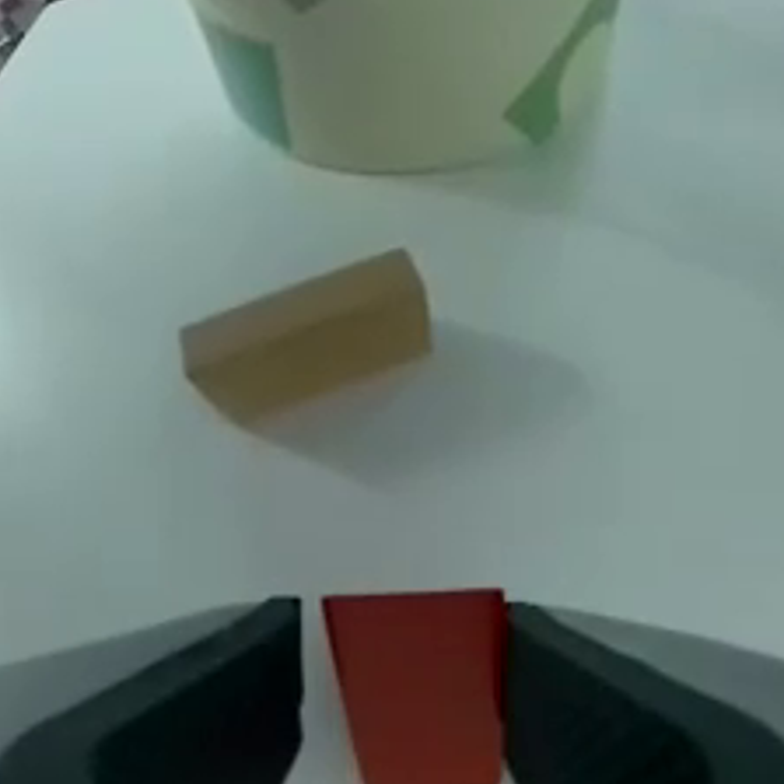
the tan block depth: 0.12 metres
the tan block long side: 0.06 metres
the desk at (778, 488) depth from viewpoint: 0.12 metres
